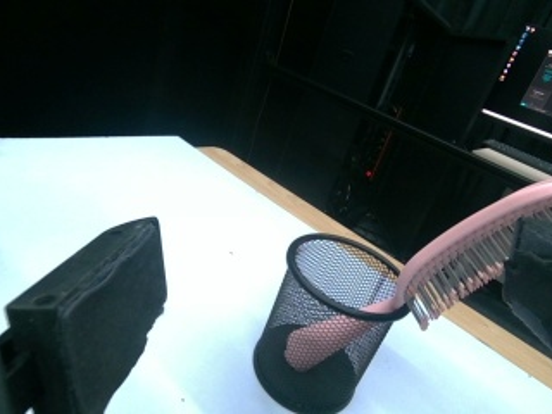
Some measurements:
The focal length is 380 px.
* **point column 449, row 218 rearward offset from the pink hairbrush @ column 497, row 233:** 1.50m
* **camera range to point column 378, row 99:** 1.93m
* **point column 23, row 130 ↔ the pink hairbrush @ column 497, row 233 distance:** 1.25m
* **farther target (point column 349, row 94, point column 31, row 35):** point column 349, row 94
* **point column 268, row 159 camera range:** 1.56m
* **more distant: point column 23, row 130 or point column 375, row 295:** point column 23, row 130
* **3D dist point column 349, row 94 to point column 31, row 35:** 1.05m
